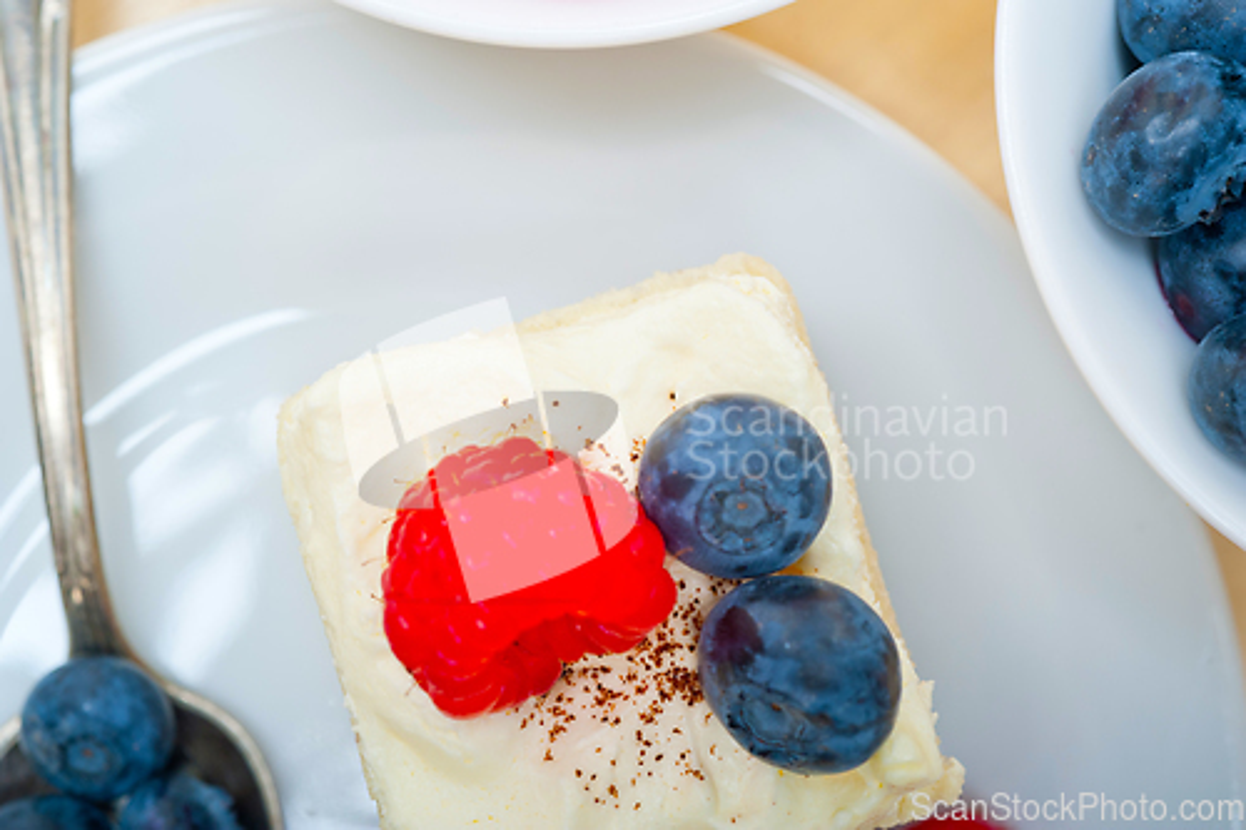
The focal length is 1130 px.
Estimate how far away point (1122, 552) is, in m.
0.11
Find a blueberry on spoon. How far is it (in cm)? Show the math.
Pixel: (98, 729)
Edge pixels: (23, 729), (175, 729)
Span in pixels = 175 - 23 = 152 px
True span ≈ 1.4 cm
Depth = focal length × true span / span in pixels = 1130 × 1.4 / 152 = 10.4 cm
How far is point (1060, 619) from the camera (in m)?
0.11
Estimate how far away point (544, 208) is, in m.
0.11
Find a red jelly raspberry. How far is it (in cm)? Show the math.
Pixel: (517, 574)
Edge pixels: (387, 629), (651, 522)
Span in pixels = √((651 - 387)² + (629 - 522)²) = 285 px
True span ≈ 2.2 cm
Depth = focal length × true span / span in pixels = 1130 × 2.2 / 285 = 8.7 cm
